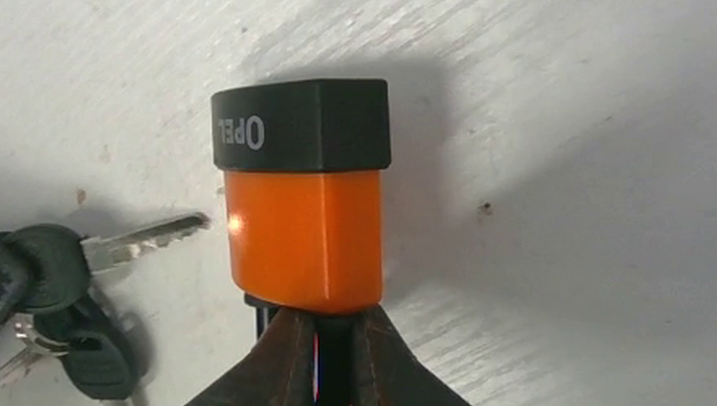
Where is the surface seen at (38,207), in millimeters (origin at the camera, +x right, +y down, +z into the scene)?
(-87, 1, 191)

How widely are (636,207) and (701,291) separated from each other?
22 mm

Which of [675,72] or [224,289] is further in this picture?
[224,289]

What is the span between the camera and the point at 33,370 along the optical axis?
20.7cm

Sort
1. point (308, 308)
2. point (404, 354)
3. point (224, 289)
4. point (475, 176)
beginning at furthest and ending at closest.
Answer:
point (224, 289) > point (475, 176) > point (308, 308) > point (404, 354)

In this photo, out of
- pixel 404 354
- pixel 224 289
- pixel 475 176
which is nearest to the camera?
pixel 404 354

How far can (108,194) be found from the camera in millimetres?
183

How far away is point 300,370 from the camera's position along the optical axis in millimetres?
106

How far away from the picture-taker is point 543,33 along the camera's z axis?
14.2cm

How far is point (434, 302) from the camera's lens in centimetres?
16.3

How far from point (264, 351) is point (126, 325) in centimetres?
9.6

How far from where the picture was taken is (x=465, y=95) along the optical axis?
0.150 metres

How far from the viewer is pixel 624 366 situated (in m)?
0.153

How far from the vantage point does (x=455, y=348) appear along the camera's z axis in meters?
0.164

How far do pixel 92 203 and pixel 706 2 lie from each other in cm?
14.9

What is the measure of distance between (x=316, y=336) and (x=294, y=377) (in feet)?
0.102

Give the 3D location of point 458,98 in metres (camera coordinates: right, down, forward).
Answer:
(0.021, -0.022, 0.150)

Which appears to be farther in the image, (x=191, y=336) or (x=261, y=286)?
(x=191, y=336)

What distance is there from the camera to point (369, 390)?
0.095m

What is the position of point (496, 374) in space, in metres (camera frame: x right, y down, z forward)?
(0.032, 0.040, 0.163)

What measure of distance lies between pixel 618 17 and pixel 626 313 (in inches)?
2.40

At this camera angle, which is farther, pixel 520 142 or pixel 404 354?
pixel 520 142

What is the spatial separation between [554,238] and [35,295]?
5.05 inches
